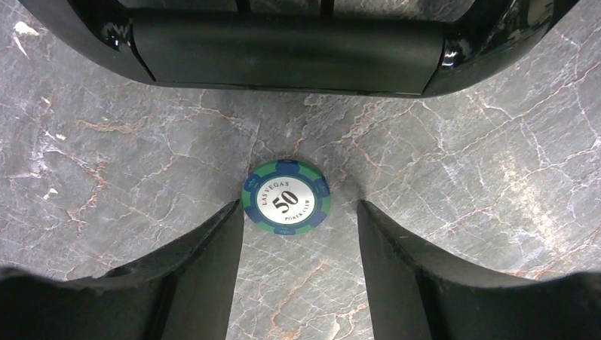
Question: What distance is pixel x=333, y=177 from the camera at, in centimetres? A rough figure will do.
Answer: 14 cm

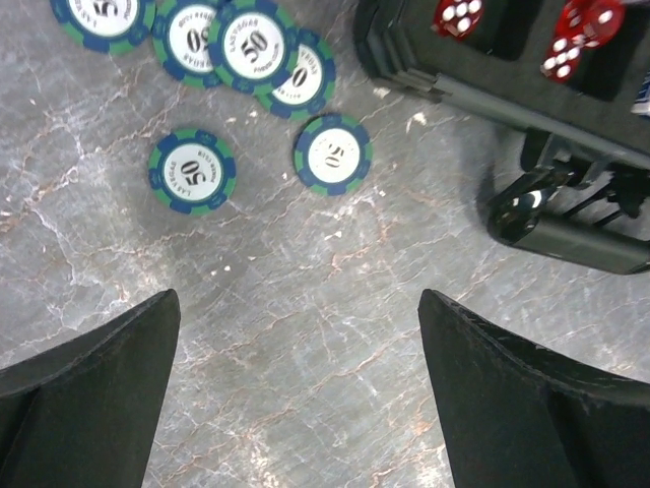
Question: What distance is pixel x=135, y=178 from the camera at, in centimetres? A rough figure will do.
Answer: 20 cm

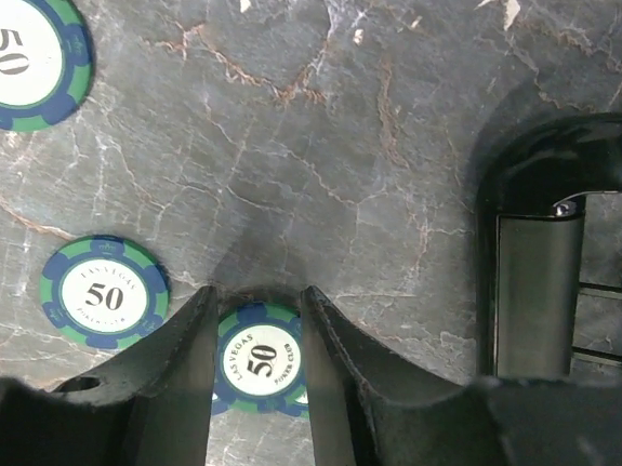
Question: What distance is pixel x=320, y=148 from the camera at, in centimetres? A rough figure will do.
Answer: 14 cm

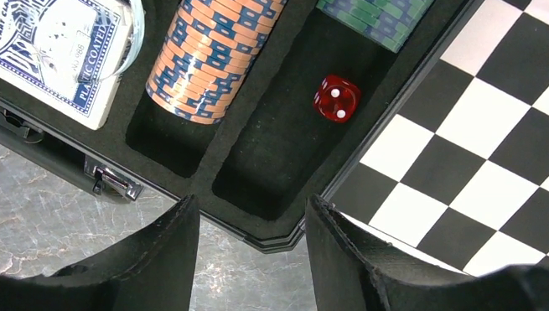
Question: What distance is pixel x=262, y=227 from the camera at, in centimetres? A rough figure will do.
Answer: 20 cm

